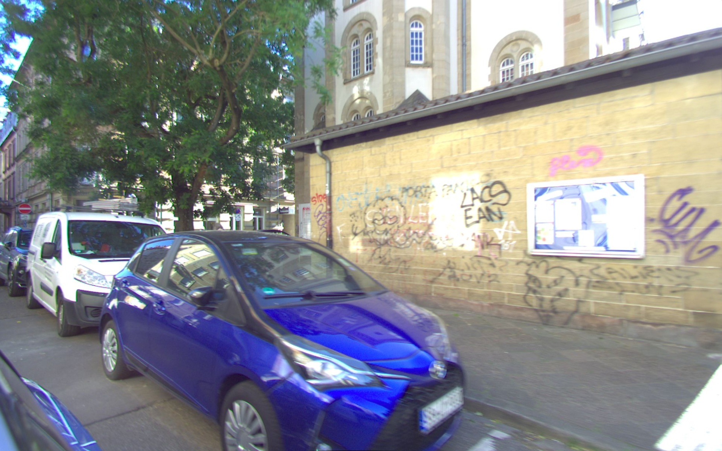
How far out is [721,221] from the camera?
4247 millimetres

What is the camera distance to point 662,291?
4.57 meters

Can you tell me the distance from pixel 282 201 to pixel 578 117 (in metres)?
30.6

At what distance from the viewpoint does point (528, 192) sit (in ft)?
18.3

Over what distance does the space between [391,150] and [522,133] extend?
241 cm

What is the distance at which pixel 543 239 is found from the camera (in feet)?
18.0

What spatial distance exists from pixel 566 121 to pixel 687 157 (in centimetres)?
142

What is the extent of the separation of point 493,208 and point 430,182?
1.19m

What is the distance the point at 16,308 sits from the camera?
7502 millimetres

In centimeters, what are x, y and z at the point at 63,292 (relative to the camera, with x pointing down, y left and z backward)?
(97, 423, -543)

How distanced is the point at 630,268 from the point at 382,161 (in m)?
4.31

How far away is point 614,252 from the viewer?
482 cm

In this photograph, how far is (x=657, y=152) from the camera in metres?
4.60

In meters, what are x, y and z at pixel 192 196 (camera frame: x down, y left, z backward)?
(-0.98, 5.89, -13.59)

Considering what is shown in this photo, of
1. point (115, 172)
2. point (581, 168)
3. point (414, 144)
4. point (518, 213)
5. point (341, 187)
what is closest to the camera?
point (581, 168)

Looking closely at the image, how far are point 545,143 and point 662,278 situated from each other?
2.22 metres

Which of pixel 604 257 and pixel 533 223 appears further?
pixel 533 223

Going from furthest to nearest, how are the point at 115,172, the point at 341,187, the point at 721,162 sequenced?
the point at 115,172
the point at 341,187
the point at 721,162

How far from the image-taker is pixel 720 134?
423 cm

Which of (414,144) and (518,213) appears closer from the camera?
(518,213)

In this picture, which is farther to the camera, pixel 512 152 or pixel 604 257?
pixel 512 152

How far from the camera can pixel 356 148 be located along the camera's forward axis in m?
7.77

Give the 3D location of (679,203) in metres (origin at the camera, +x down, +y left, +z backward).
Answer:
(-0.24, -3.86, -4.48)
